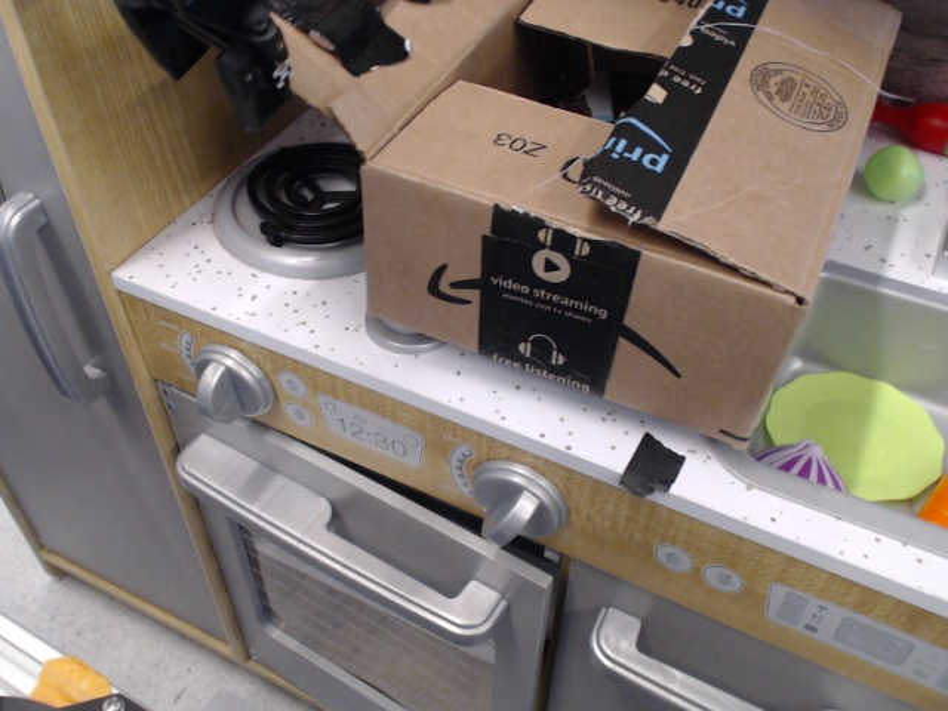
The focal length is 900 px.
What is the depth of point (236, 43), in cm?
36.1
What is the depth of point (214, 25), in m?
0.365
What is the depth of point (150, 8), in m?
0.397
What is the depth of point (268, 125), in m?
0.399
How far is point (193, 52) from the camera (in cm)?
43.4
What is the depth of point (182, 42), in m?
0.425
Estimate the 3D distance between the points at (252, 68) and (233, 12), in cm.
2.3
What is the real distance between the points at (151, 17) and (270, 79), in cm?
7.0
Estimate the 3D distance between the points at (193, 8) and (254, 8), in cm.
2.4
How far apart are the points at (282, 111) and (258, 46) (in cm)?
5.5
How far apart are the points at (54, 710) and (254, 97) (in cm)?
24.3
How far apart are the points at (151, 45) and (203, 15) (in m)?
0.058
